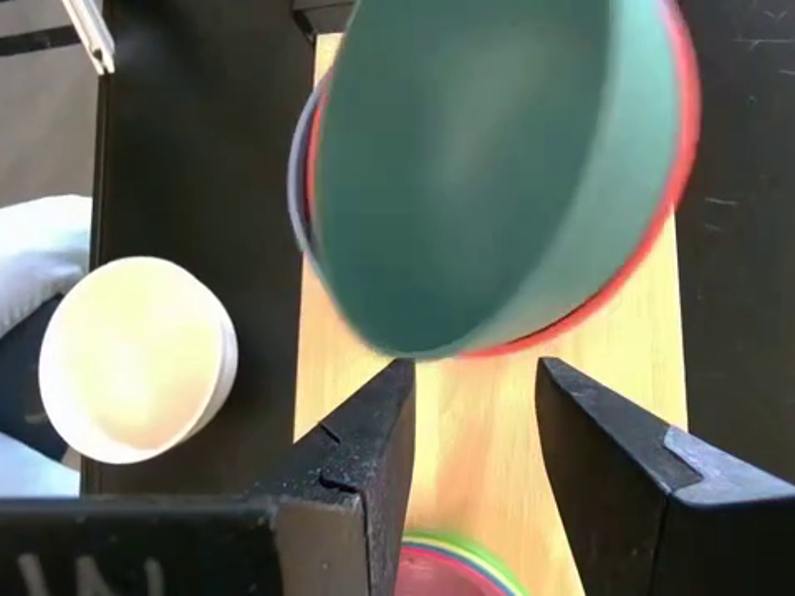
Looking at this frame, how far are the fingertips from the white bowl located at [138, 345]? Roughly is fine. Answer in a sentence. The white bowl is located 43 centimetres from the end effector's fingertips.
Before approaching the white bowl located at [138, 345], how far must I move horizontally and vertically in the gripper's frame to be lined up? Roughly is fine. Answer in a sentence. Aligning the claw with the white bowl located at [138, 345] in the tool frame takes 26 centimetres left and 14 centimetres down.
